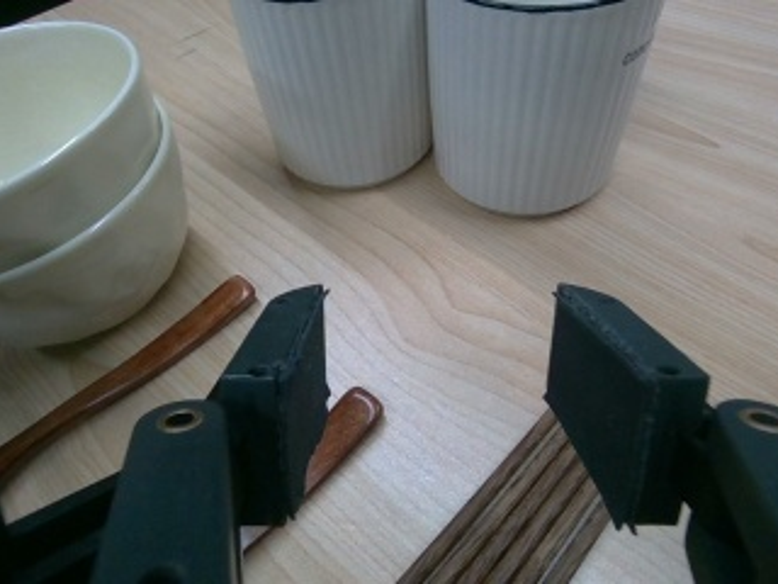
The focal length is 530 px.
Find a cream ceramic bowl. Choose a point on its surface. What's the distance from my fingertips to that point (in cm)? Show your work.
Where the fingertips would meet: at (436, 322), depth ≈ 11.2 cm
Cream ceramic bowl: at (79, 288), depth ≈ 18.1 cm
Forward = object depth - fingertip depth = 18.1 - 11.2 = 6.9 cm
Right of the fingertips ≈ -11.7 cm
Down from the fingertips ≈ -0.8 cm
Distance = √(forward² + right² + down²) = √(6.9² + (-11.7)² + (-0.8)²) = 13.6 cm
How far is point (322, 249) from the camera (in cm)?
24.1
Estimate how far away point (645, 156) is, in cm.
26.0
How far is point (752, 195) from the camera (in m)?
0.237
